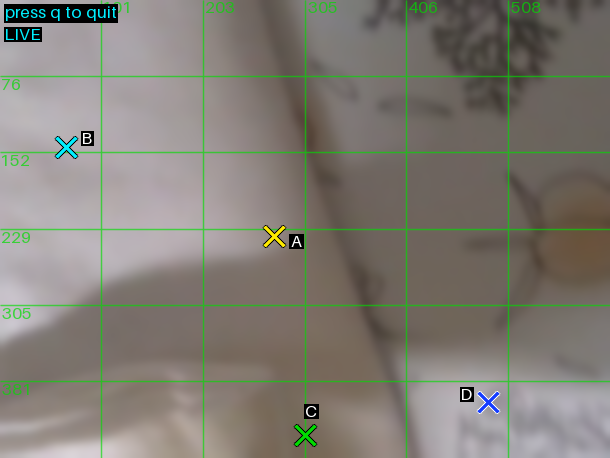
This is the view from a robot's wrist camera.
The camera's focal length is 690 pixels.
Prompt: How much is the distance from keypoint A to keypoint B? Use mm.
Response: 39

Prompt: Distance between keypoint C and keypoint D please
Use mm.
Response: 30

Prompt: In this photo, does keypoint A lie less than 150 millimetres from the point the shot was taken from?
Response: Yes.

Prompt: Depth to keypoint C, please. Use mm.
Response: 112

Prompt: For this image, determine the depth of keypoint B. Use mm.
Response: 113

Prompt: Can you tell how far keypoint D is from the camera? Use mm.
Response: 105

